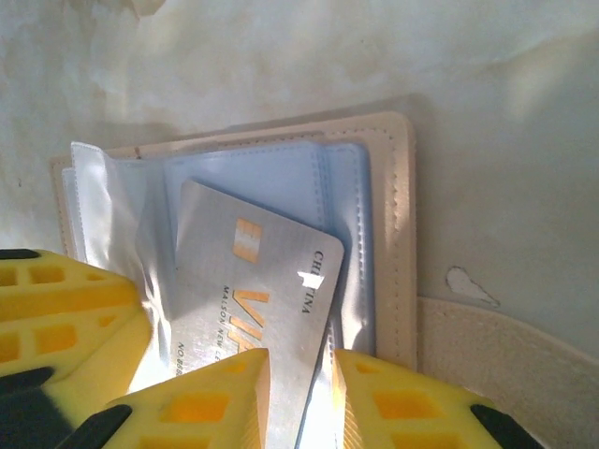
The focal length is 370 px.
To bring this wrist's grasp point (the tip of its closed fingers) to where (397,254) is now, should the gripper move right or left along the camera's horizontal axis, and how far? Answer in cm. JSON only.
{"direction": "right", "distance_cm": 2.1}

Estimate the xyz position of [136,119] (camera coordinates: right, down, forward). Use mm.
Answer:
(-60, -40, 135)

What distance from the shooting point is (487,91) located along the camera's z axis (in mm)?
71

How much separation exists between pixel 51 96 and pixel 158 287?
0.365 feet

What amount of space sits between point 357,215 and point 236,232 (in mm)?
36

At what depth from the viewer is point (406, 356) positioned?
0.086 metres

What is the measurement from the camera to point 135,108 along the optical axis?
134mm

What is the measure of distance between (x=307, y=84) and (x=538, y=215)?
6.0 centimetres

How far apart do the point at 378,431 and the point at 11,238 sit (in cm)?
25.6

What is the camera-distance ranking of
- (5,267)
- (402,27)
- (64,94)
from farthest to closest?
(64,94) → (5,267) → (402,27)

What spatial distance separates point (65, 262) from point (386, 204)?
0.115 m

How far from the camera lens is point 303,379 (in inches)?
3.97

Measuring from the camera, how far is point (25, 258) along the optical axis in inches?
4.94

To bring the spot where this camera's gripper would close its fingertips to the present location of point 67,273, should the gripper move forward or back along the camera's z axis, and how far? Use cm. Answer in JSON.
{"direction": "forward", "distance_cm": 3.2}

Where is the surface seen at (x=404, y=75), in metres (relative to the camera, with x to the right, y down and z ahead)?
(0.023, -0.033, 0.079)

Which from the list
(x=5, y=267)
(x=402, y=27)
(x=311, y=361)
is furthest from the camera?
(x=5, y=267)

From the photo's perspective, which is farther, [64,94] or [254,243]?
[64,94]

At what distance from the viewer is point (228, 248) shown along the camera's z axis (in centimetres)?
10.5

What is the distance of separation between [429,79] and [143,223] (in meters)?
0.098

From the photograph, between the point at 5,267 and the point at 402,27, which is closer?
the point at 402,27

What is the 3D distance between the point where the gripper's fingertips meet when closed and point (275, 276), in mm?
24

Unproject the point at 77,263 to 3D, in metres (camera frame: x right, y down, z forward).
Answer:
(-0.081, 0.013, 0.132)

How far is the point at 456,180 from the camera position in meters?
0.077

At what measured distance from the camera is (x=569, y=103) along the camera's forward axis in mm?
65

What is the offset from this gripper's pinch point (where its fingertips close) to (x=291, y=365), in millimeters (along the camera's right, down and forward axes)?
(-3, 3, 9)

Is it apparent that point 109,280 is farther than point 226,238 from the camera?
Yes

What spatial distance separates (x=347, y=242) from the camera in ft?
0.282
